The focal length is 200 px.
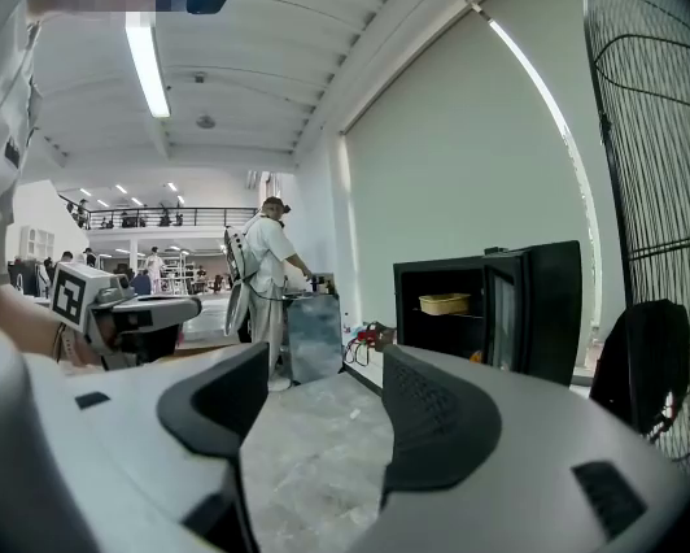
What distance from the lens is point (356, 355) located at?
167.0cm

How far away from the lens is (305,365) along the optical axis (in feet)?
5.583

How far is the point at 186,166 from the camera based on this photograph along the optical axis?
6.186 feet

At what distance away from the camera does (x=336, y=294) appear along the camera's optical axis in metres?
1.888

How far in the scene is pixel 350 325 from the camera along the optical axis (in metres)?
1.894

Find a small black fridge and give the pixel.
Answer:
(519, 304)

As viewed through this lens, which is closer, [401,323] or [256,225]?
[401,323]

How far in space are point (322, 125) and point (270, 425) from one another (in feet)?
9.194

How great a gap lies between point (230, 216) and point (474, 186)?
6.955 meters

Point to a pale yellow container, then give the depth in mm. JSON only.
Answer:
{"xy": [444, 304], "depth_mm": 594}

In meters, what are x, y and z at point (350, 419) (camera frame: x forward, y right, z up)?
(1.217, 0.059, -0.987)

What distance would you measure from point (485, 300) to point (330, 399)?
4.826ft

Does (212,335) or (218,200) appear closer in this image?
(212,335)

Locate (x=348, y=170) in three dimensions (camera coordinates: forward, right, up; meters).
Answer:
(1.865, 0.051, 1.097)

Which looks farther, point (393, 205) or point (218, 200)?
point (218, 200)

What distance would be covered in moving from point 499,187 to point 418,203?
1.759 ft

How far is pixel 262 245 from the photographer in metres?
1.566

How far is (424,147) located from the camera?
3.588 feet

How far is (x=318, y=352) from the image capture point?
1764 mm
